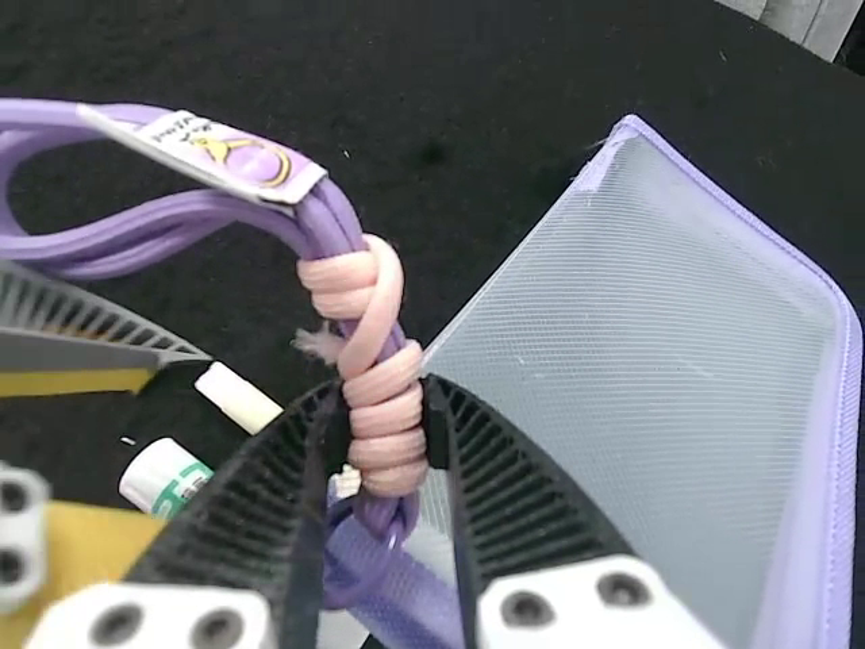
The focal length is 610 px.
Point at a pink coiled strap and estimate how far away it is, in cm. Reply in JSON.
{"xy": [356, 284], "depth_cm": 10.8}
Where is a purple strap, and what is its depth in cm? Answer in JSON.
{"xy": [133, 239], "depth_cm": 12.0}
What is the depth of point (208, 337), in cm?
22.0
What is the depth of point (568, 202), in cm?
27.5
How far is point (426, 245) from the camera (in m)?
0.249
